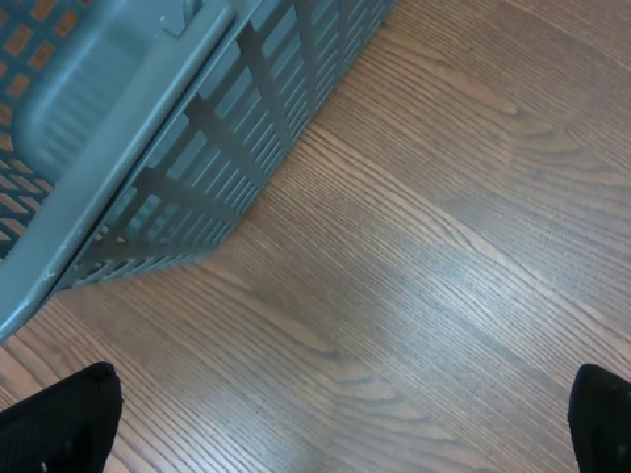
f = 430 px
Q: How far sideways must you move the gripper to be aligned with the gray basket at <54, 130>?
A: left by 27.3 centimeters
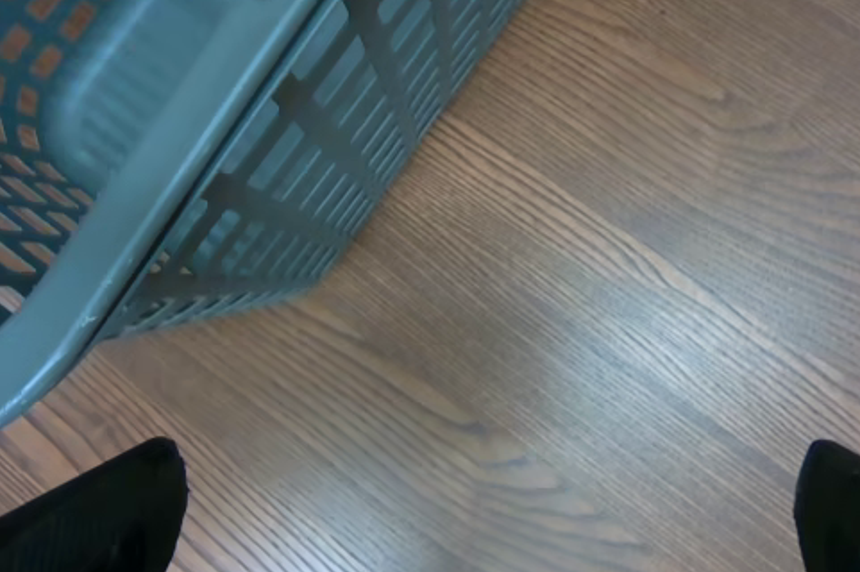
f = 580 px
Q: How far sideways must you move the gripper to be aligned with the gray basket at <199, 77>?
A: left by 6.8 centimeters
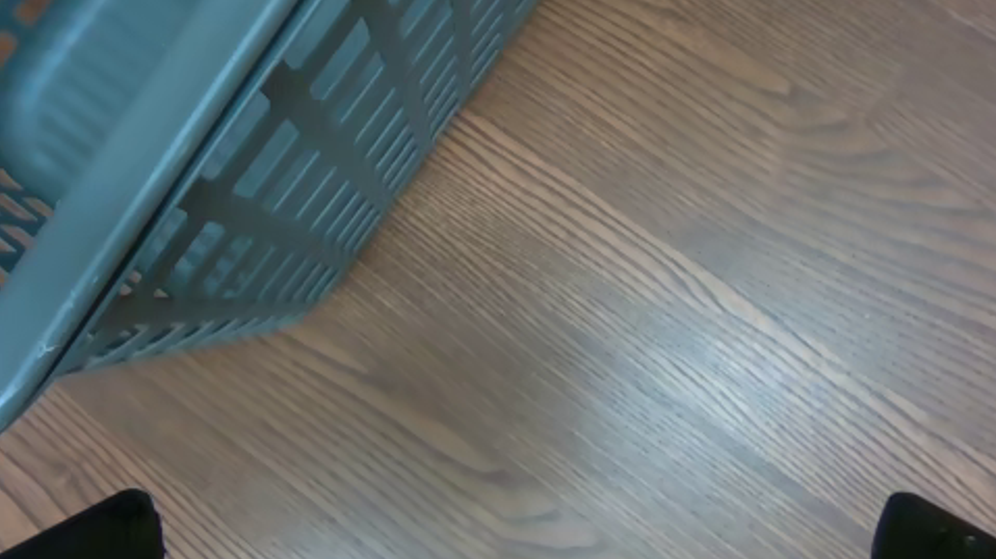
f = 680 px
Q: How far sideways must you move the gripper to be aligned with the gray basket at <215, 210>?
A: left by 7.9 centimeters
